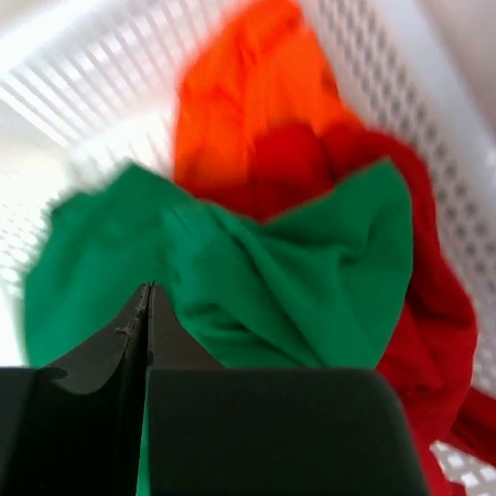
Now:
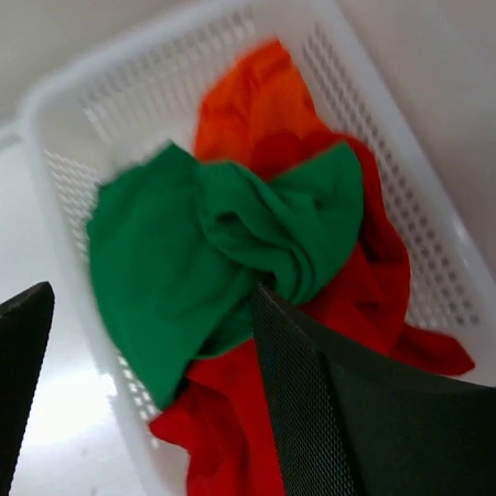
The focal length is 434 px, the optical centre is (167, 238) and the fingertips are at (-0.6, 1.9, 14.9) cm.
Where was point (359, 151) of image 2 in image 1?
[407, 169]
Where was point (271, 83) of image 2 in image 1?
[274, 53]
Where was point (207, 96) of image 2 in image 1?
[187, 73]
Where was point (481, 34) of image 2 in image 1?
out of view
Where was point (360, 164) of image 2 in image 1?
[410, 190]
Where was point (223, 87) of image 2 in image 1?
[207, 61]
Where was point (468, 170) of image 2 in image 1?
out of view
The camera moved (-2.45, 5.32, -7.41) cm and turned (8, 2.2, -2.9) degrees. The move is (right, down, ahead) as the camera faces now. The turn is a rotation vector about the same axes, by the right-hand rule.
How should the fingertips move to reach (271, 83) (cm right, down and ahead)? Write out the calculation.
In image 1: (274, 53)
Lens distortion: small
Without the rotation = (274, 53) rotated by (-8, -2.2, 2.9) degrees = (259, 127)
Shift in y = 127 - 83 = 44 px
Pixels from centre = 127 - 238 = -111 px
Depth = (focal length * move down - pixels from centre * move ahead) / shift = (434 * 5.32 - (-111) * (-7.41)) / 44 = (2308.88 - 822.51) / 44 = 1486.37 / 44 = 33.8 cm
Right of the camera = (x - centre x) * depth / focal length = (271 - 167) * 33.8 / 434 = 8.1 cm
Down from the camera = (y - centre y) * depth / focal length = (83 - 238) * 33.8 / 434 = -12.1 cm
From the fingertips = (right, down, depth) - fingertips = (8.1, -12.1, 33.8) - (-0.6, 1.9, 14.9) = (8.7, -14.0, 18.9) cm
Between the fingers? no
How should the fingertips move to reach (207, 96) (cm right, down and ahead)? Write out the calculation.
In image 1: (187, 73)
Lens distortion: small
Without the rotation = (187, 73) rotated by (-8, -2.2, 2.9) degrees = (176, 140)
Shift in y = 140 - 96 = 44 px
Pixels from centre = 140 - 238 = -98 px
Depth = (focal length * move down - pixels from centre * move ahead) / shift = (434 * 5.32 - (-98) * (-7.41)) / 44 = (2308.88 - 726.18) / 44 = 1582.7 / 44 = 36.0 cm
Right of the camera = (x - centre x) * depth / focal length = (207 - 167) * 36.0 / 434 = 3.3 cm
Down from the camera = (y - centre y) * depth / focal length = (96 - 238) * 36.0 / 434 = -11.8 cm
From the fingertips = (right, down, depth) - fingertips = (3.3, -11.8, 36.0) - (-0.6, 1.9, 14.9) = (3.9, -13.7, 21.1) cm
Between the fingers? no
